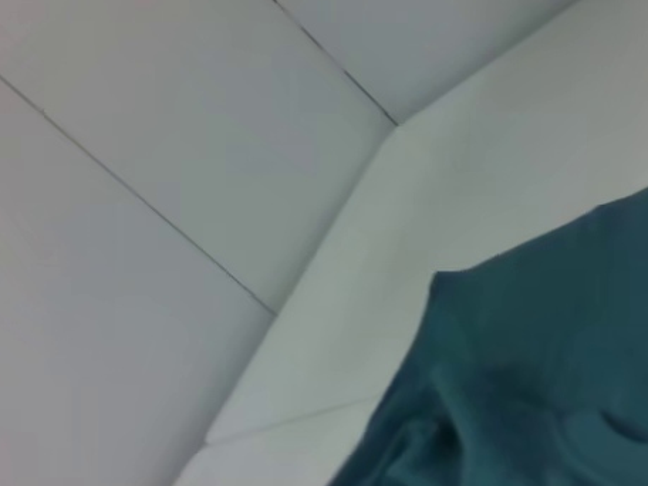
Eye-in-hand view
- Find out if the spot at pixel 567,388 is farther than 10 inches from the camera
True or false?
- True
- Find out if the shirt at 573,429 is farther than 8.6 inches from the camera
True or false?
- True
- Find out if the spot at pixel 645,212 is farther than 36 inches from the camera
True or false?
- False
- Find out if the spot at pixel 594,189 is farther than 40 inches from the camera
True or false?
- False
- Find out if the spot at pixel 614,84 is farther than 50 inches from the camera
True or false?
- False
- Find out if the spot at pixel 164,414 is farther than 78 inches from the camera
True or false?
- False
